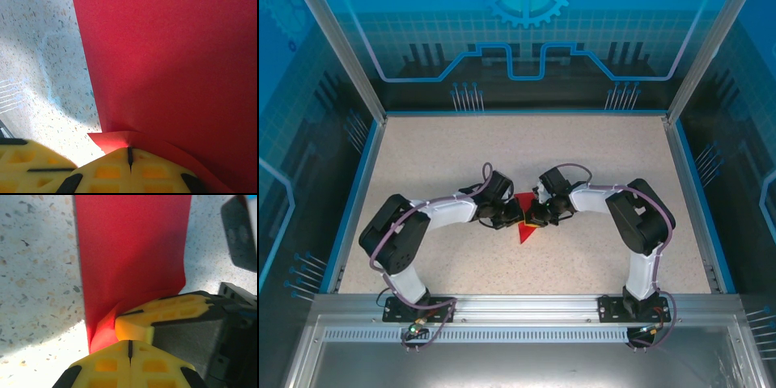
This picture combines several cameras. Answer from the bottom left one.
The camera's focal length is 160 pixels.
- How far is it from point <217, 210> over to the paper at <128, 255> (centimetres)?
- 11.0 centimeters
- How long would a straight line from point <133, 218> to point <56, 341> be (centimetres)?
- 9.2 centimeters
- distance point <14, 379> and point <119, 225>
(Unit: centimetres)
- 11.0 centimeters
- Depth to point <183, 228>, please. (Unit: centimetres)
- 13.0 centimeters
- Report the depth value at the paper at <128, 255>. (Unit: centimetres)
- 10.7 centimeters
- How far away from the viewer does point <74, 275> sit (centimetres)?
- 9.0 centimeters
